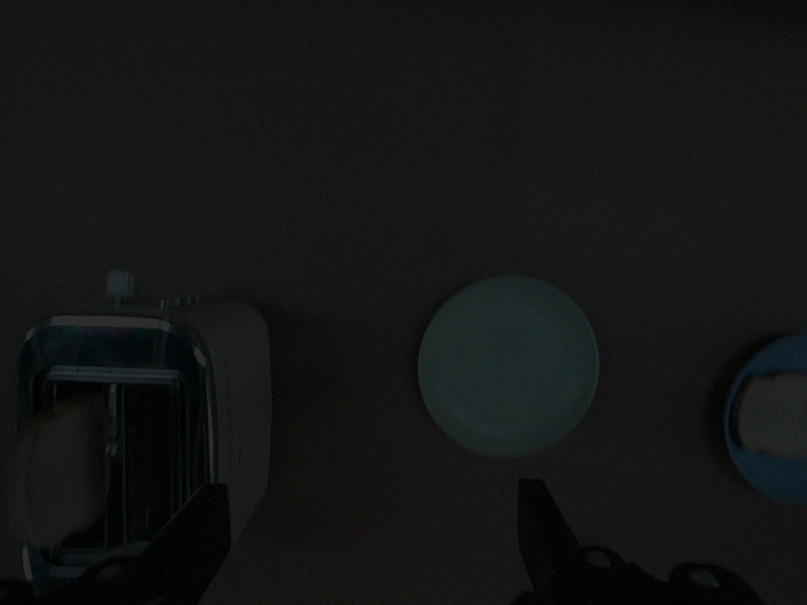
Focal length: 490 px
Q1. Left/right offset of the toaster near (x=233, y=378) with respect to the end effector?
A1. 13.9 cm left

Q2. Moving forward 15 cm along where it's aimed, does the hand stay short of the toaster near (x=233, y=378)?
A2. yes

